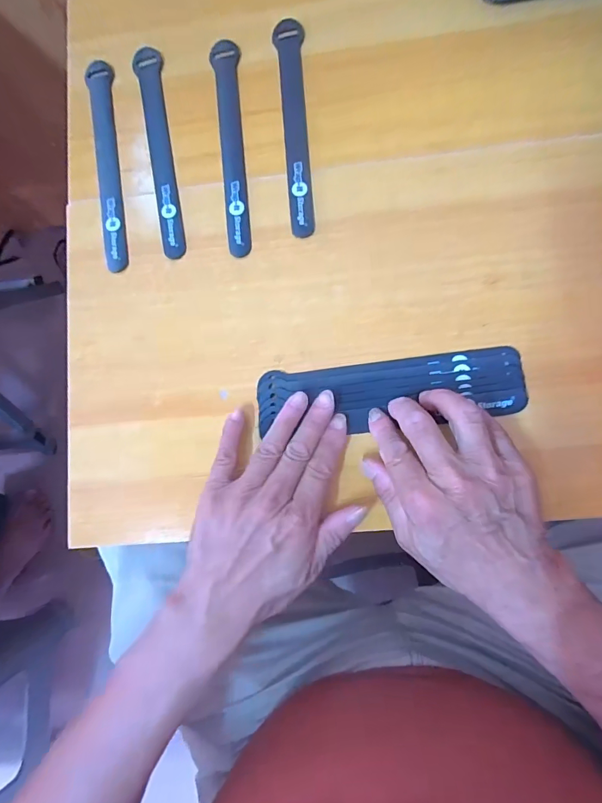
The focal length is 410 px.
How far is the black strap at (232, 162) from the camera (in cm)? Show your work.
Endpoints: (223, 40), (237, 257)
True span ~ 18.8 cm
Span in pixels = sqrt((237 - 223)**2 + (257 - 40)**2) = 217 px
Depth = focal length * true span / span in pixels = 410 * 18.8 / 217 = 35.5 cm
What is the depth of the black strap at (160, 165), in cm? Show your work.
Endpoints: (145, 47), (172, 259)
True span ~ 18.6 cm
Span in pixels = sqrt((172 - 145)**2 + (259 - 47)**2) = 214 px
Depth = focal length * true span / span in pixels = 410 * 18.6 / 214 = 35.6 cm
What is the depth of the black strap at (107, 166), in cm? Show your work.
Endpoints: (98, 60), (115, 272)
True span ~ 18.7 cm
Span in pixels = sqrt((115 - 98)**2 + (272 - 60)**2) = 213 px
Depth = focal length * true span / span in pixels = 410 * 18.7 / 213 = 36.0 cm
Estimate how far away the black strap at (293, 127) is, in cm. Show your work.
Endpoints: (287, 18), (298, 238)
True span ~ 18.6 cm
Span in pixels = sqrt((298 - 287)**2 + (238 - 18)**2) = 220 px
Depth = focal length * true span / span in pixels = 410 * 18.6 / 220 = 34.7 cm
